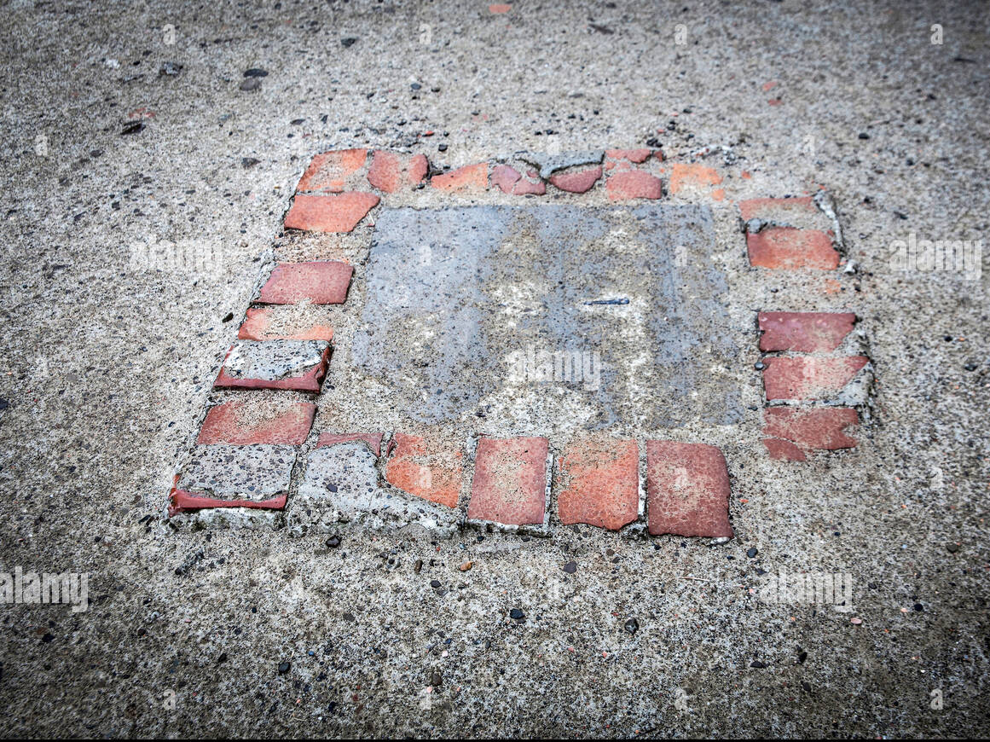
**how big is the red brick at (256,426) lengthwise
(in mm) No need to be exact. Say it as you would aloud.**
ninety-eight millimetres

**Let me know the length of the cracked brick at (234,477). (in mm) No need to be exact. Say it as you would aloud.**
one hundred five millimetres

